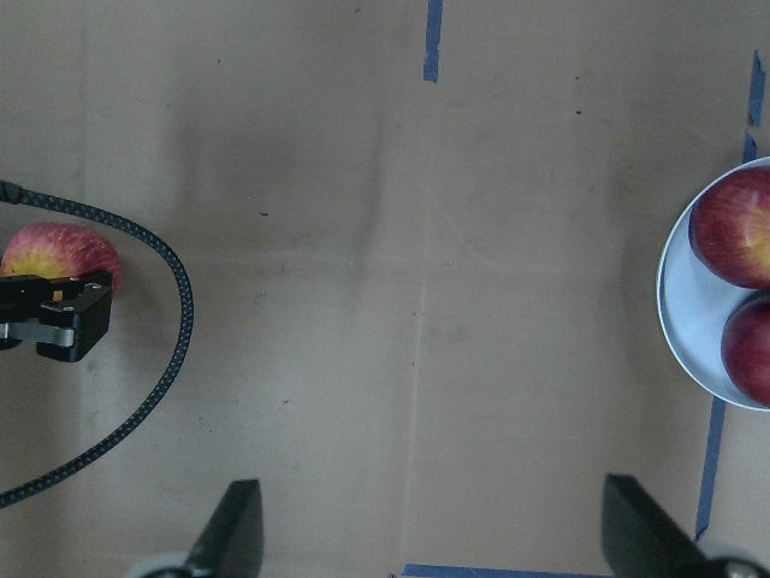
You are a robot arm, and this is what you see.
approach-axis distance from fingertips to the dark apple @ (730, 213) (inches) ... 8
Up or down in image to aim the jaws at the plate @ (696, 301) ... up
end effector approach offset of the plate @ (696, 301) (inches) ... 10
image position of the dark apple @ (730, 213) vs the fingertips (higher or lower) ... higher
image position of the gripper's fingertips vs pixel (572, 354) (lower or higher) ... lower
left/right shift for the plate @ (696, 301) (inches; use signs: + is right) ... 8
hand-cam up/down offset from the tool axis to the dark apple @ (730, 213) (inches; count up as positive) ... 3
